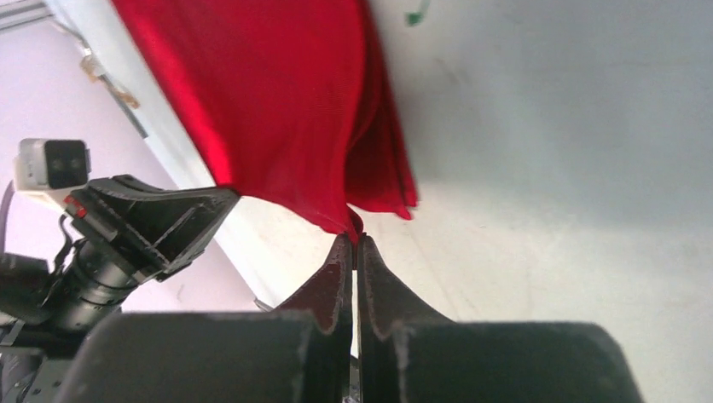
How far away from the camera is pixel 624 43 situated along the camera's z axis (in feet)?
0.239

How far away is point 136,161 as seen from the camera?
770 millimetres

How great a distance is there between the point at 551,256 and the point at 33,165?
0.384 metres

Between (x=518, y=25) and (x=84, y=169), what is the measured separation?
0.376 metres

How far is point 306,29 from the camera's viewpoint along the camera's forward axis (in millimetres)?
142

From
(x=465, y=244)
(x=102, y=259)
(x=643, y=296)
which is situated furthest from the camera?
(x=102, y=259)

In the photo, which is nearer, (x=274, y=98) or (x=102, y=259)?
(x=274, y=98)

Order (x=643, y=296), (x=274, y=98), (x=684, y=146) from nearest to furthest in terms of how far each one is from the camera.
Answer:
(x=684, y=146)
(x=643, y=296)
(x=274, y=98)

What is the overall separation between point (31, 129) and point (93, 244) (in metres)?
0.588

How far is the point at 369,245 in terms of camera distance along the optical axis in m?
0.130

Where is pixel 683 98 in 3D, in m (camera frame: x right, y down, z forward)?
(0.064, -0.020, 0.071)

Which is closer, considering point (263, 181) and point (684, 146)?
point (684, 146)

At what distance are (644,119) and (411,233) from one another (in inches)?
4.32

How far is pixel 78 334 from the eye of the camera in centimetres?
33.1

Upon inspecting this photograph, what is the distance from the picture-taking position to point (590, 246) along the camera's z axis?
0.347ft

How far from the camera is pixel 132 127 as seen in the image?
30.20 inches

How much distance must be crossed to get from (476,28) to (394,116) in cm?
4.7

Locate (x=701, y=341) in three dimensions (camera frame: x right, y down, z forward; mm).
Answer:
(93, 38, 97)

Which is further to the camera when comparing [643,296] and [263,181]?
[263,181]

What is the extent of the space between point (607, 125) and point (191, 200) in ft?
0.980

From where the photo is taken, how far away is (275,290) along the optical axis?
0.560 meters

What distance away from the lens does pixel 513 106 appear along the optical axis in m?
0.099

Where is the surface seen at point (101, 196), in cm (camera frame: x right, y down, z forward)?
(-20.9, -0.4, 30.1)
